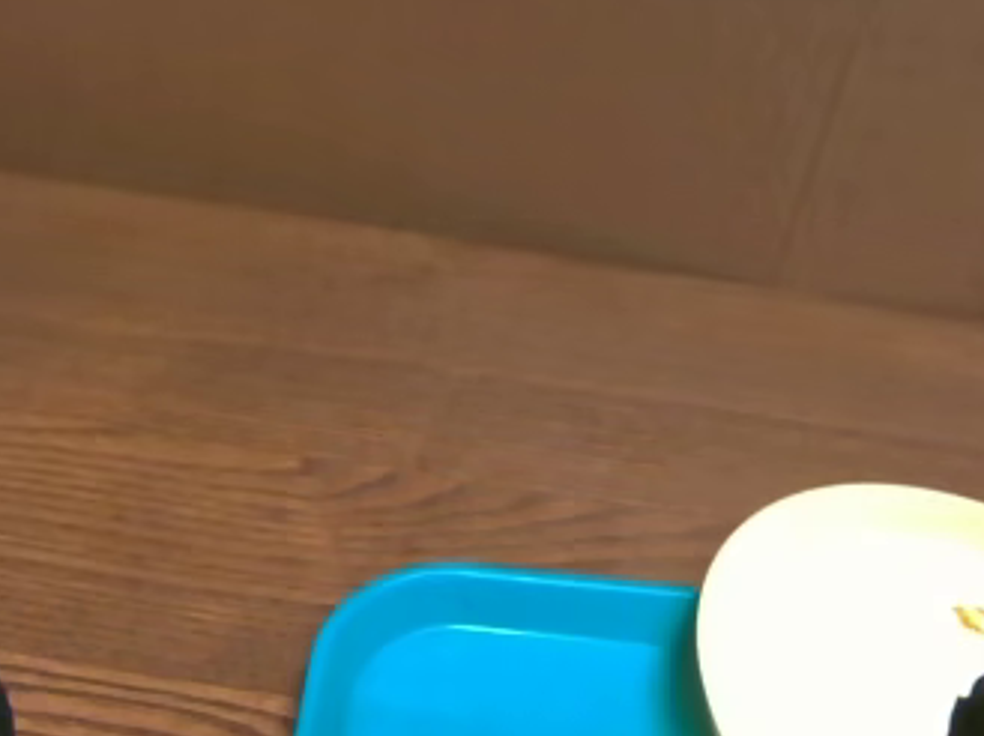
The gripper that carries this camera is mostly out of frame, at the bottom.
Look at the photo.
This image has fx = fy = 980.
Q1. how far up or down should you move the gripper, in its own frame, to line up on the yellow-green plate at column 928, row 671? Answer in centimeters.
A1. Down by 15.6 cm.

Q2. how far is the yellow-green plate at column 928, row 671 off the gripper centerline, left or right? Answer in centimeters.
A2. Right by 14.7 cm.

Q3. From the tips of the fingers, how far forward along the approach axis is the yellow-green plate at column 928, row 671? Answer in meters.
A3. 0.172 m.

